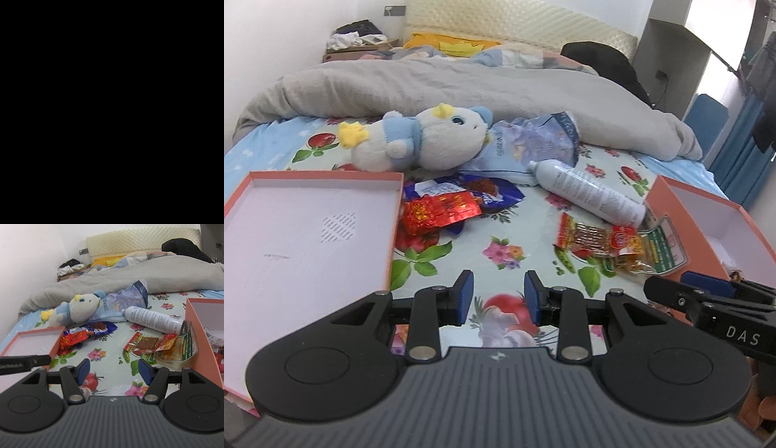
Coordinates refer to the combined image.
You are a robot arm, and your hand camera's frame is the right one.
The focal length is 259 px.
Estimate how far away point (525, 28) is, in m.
1.519
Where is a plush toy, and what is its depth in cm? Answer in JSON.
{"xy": [417, 141], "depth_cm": 37.0}
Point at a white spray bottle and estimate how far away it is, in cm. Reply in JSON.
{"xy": [586, 196], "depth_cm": 43.1}
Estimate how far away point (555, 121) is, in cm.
49.9
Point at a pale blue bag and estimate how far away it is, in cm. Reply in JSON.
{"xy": [534, 137], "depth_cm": 47.1}
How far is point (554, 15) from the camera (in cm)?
145.3
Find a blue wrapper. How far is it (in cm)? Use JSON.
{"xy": [496, 196], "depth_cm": 43.2}
